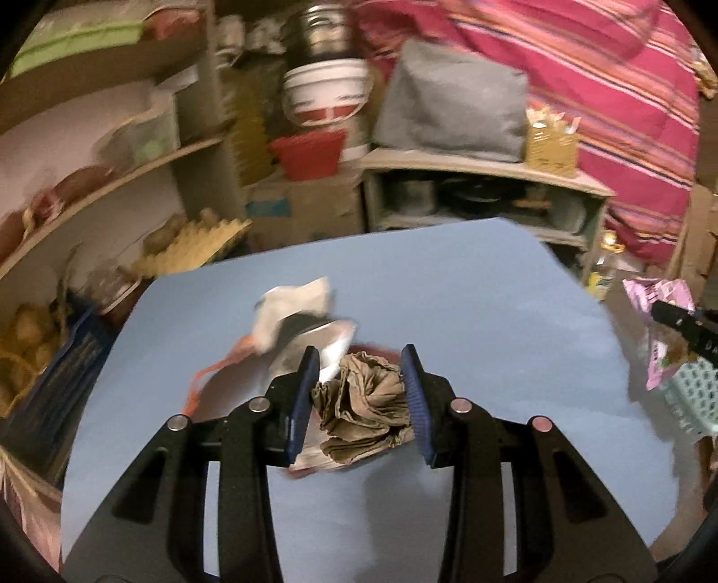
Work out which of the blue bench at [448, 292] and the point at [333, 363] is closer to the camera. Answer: point at [333, 363]
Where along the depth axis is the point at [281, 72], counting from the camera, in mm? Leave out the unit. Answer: 786
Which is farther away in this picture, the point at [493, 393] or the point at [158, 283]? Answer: point at [158, 283]
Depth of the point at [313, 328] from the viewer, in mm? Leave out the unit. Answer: 208
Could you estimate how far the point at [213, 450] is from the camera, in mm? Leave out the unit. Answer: 60
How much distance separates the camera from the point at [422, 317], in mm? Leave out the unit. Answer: 302
